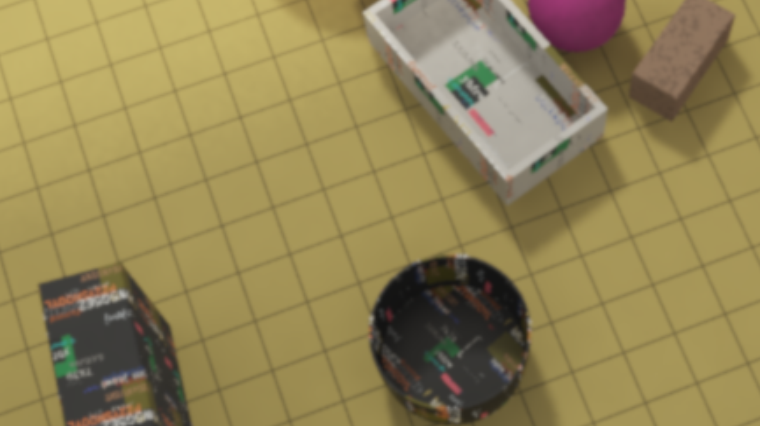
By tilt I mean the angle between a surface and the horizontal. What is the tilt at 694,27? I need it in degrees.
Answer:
0°
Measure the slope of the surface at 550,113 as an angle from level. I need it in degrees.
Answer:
0°
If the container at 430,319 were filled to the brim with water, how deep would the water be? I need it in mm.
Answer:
41 millimetres
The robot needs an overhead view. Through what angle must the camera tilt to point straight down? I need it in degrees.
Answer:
23°
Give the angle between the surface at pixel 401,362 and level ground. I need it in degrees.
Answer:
0°
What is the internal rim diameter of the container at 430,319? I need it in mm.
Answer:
82 millimetres
